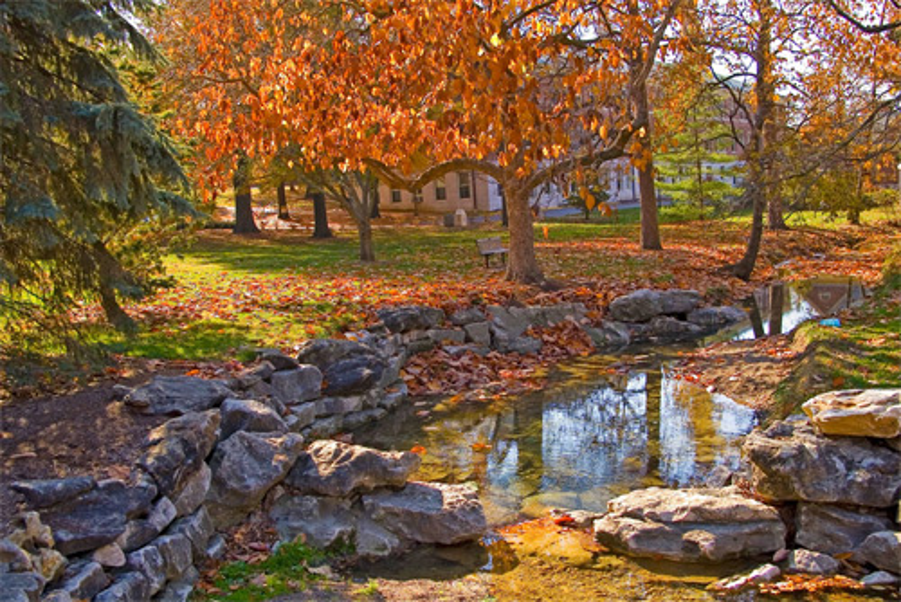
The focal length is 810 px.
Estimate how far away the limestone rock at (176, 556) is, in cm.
568.8
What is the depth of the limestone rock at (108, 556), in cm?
525.8
